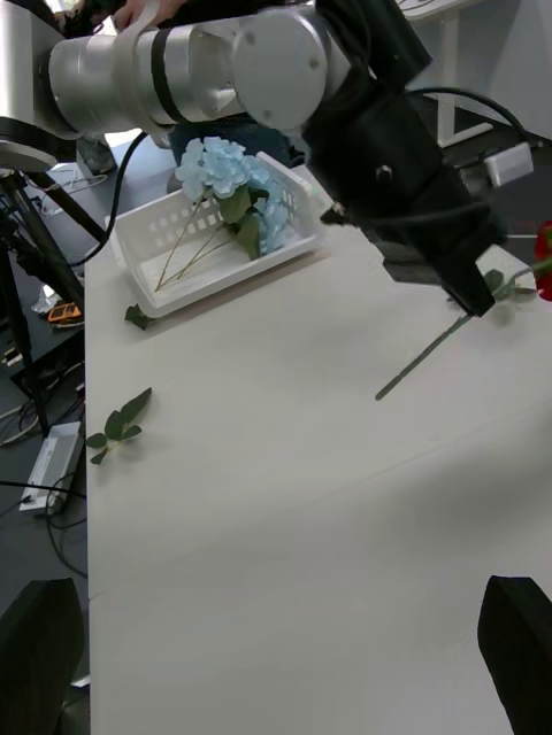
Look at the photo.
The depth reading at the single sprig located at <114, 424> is 67 centimeters.
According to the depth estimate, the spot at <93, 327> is 87 centimeters from the camera.
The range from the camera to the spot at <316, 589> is 45 centimeters.
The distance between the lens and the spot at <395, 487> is 50 centimeters.
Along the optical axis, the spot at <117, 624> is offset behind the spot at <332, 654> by 6 centimeters.
